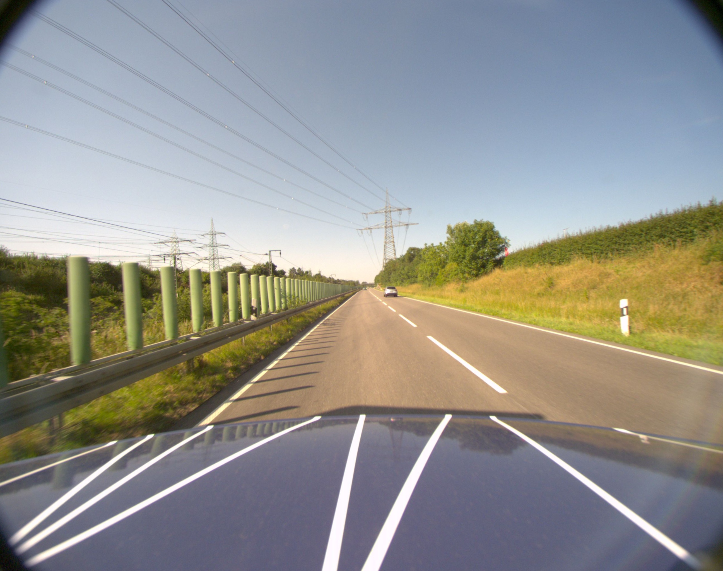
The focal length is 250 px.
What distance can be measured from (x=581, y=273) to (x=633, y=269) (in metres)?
2.58

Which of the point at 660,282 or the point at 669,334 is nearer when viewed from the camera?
the point at 669,334

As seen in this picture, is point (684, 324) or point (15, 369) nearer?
point (15, 369)

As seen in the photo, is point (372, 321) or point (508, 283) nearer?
point (372, 321)

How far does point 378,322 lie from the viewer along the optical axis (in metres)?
11.1

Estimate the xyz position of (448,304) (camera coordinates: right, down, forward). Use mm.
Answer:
(6511, 1206, 19308)

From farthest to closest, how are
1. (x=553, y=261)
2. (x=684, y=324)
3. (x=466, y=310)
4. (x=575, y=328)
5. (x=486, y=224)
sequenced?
(x=486, y=224) > (x=553, y=261) > (x=466, y=310) > (x=575, y=328) > (x=684, y=324)

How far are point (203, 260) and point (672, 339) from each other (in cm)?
4085

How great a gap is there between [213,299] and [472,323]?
9.02 meters

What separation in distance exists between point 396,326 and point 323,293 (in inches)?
413

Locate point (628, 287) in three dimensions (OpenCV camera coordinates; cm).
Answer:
(1087, -3, 1038)

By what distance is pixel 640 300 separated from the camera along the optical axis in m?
9.27

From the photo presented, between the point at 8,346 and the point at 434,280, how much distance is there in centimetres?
3922

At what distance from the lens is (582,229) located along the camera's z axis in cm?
1694

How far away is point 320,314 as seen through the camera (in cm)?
1484

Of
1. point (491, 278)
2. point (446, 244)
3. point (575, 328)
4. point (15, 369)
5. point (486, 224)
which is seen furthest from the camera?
point (446, 244)

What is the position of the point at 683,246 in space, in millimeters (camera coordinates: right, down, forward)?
(14367, -1898, 11372)

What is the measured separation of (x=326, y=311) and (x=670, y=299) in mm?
15259

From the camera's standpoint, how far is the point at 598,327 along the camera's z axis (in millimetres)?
8526

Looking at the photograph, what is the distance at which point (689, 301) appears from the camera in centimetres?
780

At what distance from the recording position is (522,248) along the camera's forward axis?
942 inches

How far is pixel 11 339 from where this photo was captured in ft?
14.3

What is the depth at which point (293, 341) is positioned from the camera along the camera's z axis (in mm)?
8181
